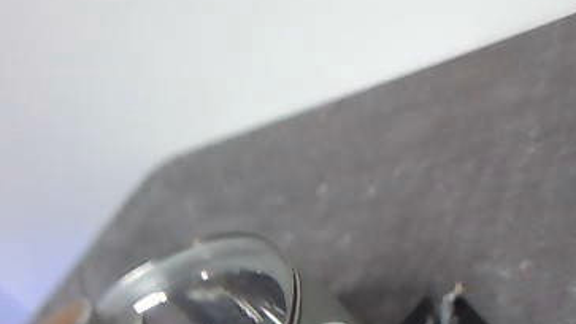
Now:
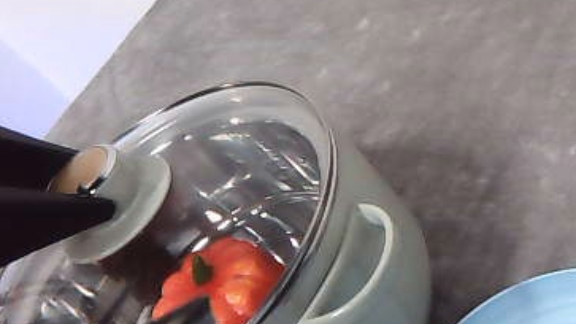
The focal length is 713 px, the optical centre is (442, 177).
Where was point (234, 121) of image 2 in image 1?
[204, 275]
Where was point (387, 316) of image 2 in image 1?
out of view
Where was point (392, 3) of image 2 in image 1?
[348, 168]
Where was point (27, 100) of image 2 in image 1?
out of view
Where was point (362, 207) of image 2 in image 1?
out of view
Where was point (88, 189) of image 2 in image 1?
out of view
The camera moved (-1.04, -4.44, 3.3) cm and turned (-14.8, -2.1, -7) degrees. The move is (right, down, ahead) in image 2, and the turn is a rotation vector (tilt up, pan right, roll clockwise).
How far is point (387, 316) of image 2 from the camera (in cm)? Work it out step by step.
In image 1: out of view, so can't triangulate
Depth ≈ 38.2 cm
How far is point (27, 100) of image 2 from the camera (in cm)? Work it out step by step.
In image 1: out of view, so can't triangulate
Depth ≈ 142.3 cm
